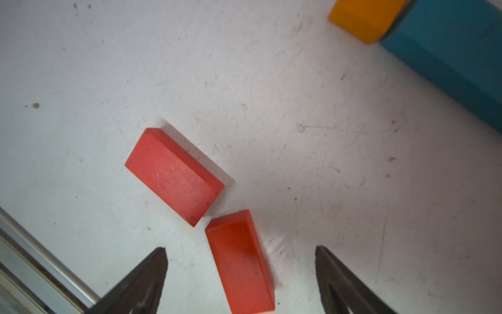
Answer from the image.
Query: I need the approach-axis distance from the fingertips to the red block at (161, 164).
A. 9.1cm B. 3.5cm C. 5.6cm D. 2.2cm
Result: B. 3.5cm
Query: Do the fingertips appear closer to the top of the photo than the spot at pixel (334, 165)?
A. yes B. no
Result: B. no
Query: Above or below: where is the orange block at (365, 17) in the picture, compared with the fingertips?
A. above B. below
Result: A. above
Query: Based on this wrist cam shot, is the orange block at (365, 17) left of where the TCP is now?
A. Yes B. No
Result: B. No
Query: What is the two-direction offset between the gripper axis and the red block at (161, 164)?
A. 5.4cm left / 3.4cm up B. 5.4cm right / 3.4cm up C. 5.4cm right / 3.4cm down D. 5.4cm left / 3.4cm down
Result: A. 5.4cm left / 3.4cm up
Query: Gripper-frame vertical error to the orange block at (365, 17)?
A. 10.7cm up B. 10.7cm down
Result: A. 10.7cm up
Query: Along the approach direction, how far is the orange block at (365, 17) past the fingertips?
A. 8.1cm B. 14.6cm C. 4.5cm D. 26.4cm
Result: C. 4.5cm
